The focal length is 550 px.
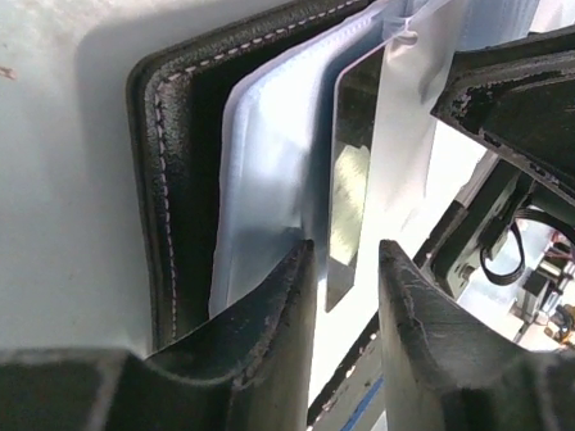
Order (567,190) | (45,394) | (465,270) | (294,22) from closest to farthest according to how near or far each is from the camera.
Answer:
(45,394) → (294,22) → (567,190) → (465,270)

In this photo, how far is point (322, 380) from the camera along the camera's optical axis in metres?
0.245

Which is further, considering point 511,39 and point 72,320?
point 511,39

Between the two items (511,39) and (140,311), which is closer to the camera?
(140,311)

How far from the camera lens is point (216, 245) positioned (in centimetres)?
11.2

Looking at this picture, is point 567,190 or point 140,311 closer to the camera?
point 140,311

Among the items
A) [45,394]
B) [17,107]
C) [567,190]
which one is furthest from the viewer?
[567,190]

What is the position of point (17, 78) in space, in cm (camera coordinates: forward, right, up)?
(7.4, -3.4, 1.8)

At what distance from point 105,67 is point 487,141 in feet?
0.330

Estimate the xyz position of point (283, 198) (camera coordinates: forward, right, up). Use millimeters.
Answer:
(119, -1, 4)

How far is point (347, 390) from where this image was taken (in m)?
0.279

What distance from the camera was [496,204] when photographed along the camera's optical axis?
288mm

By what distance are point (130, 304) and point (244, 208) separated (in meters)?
0.031

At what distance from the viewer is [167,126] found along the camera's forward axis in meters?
0.091

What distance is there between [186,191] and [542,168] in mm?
96

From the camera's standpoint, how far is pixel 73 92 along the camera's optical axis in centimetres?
8.1

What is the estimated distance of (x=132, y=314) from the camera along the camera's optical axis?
118mm

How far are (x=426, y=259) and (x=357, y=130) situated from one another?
161 millimetres

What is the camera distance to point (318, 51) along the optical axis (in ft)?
0.337

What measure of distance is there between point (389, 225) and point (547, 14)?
12.4 centimetres

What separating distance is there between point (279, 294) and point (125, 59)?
48 mm

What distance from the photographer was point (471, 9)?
0.146m

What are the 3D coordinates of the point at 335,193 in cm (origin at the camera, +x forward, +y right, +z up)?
(13.7, 1.2, 0.6)
